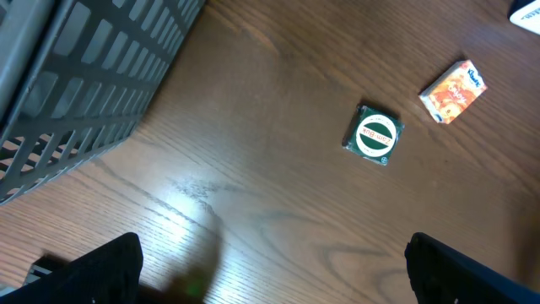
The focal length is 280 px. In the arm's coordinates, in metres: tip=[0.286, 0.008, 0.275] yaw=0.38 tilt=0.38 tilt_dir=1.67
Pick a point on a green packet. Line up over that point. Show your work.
Green packet: pixel (372, 138)
Going straight down, the gripper lands at: (248, 158)
Error right in the picture: about 0.162 m
Error up in the picture: about 0.029 m
Picture right, in the arm's axes = (cos(yaw), sin(yaw)) = (cos(0.38), sin(0.38)) = (0.929, 0.371)
Picture up, in the arm's axes = (-sin(yaw), cos(yaw)) = (-0.371, 0.929)
Move = error right * picture right + error up * picture up = 0.162 * (0.929, 0.371) + 0.029 * (-0.371, 0.929) = (0.140, 0.087) m
New position = tip + move = (0.286, 0.008) + (0.140, 0.087) = (0.426, 0.095) m
Distance to move = sqrt(0.140^2 + 0.087^2) = 0.165 m
Lined up already (within 0.02 m)? 0.165 >= 0.02, so no
